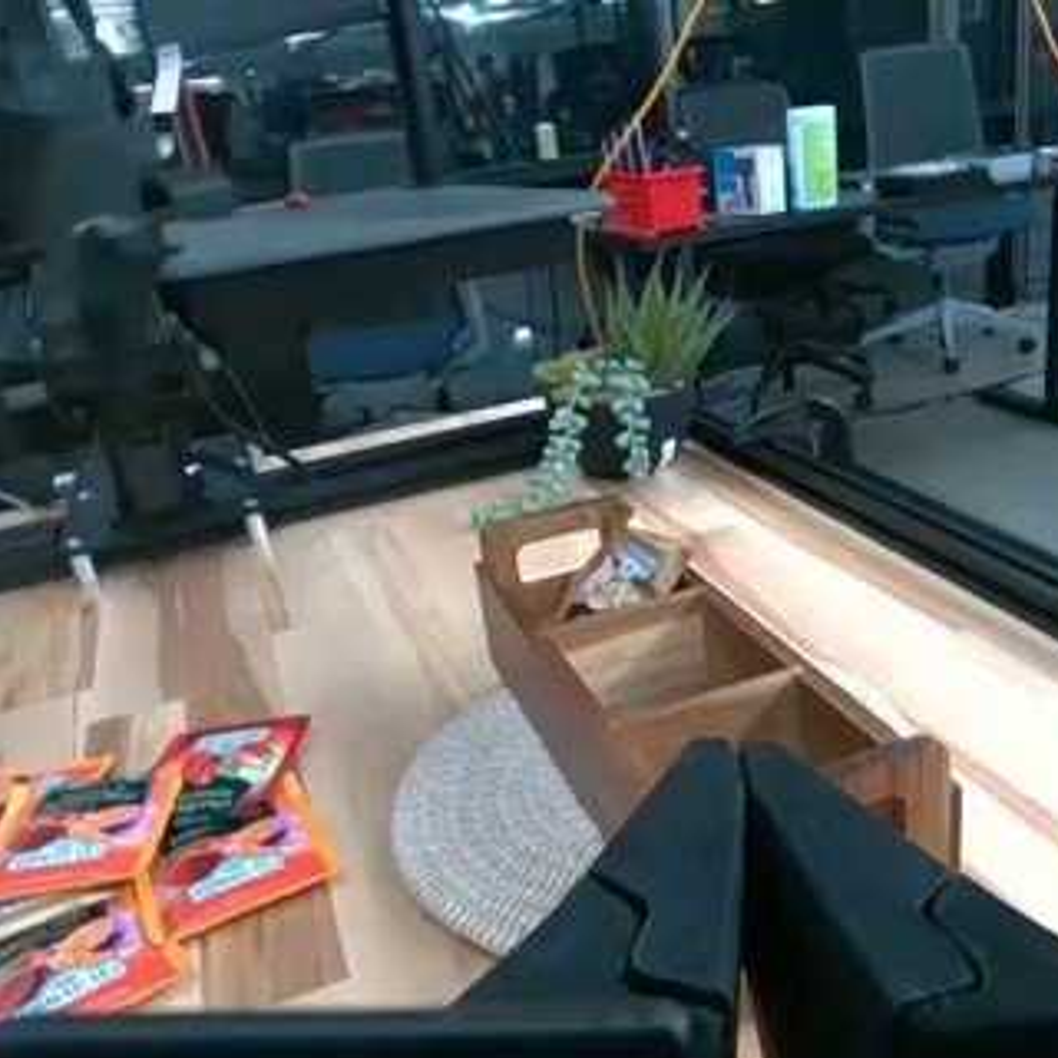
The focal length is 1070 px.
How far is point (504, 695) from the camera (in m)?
0.465
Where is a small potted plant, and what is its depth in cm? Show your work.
Position in the image: (616, 385)
Edge pixels: (538, 375), (683, 438)
Size in pixels = √((683 - 538)² + (438 - 375)²) = 158 px
Physical size ≈ 10.7 cm
Depth = focal length · physical size / size in pixels = 1070 · 10.7 / 158 = 72.5 cm
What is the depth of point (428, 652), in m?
0.525
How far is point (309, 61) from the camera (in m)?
2.674
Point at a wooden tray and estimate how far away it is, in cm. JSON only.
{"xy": [639, 679], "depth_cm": 41.7}
